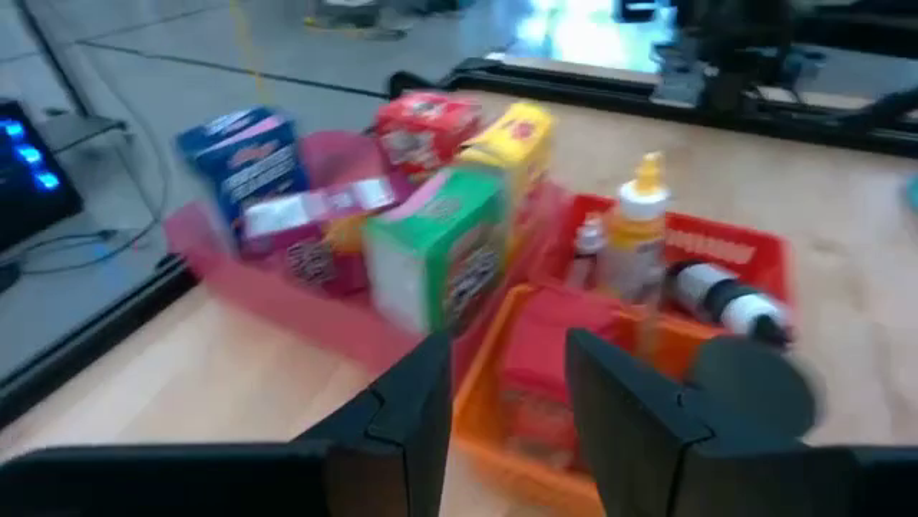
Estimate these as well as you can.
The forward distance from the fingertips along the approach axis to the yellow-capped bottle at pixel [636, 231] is 18.7 centimeters.
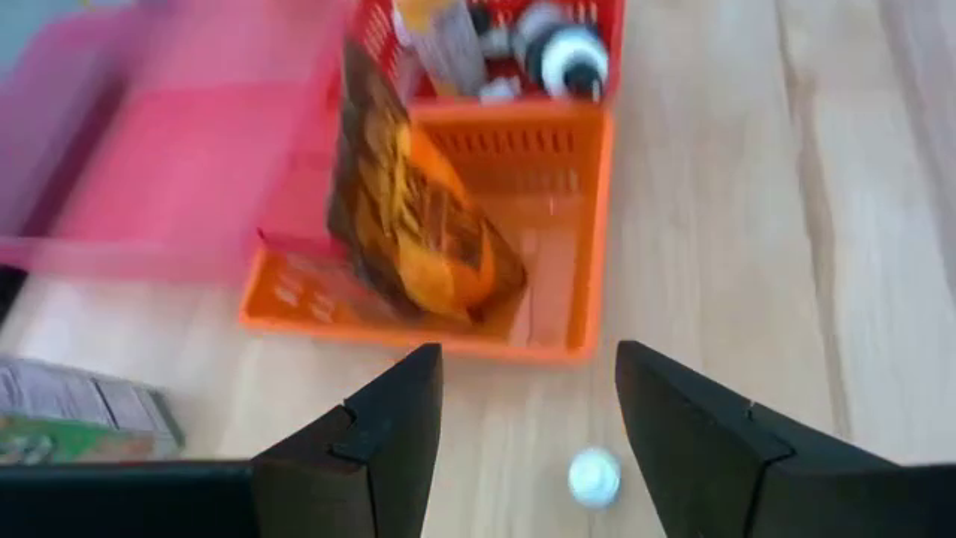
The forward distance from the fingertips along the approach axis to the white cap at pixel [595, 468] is 5.3 centimeters.
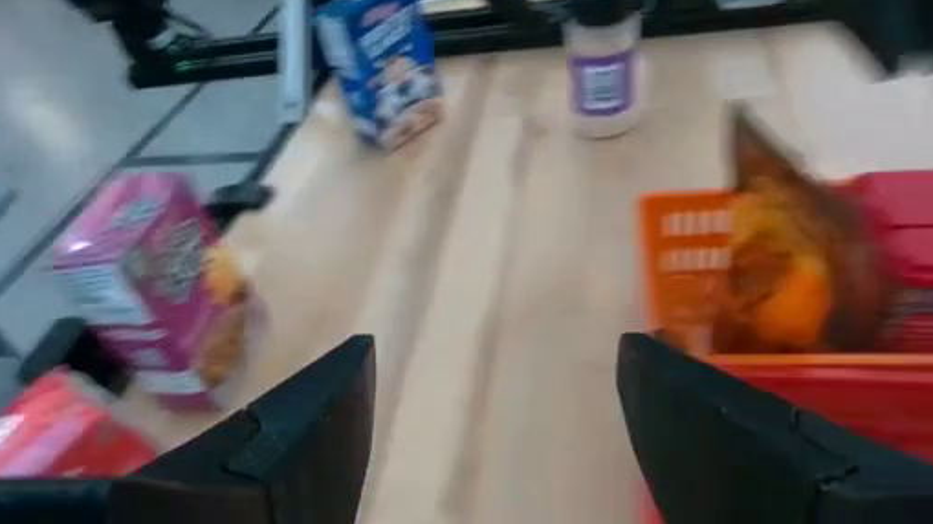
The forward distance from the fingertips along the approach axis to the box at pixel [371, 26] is 38.4 centimeters.
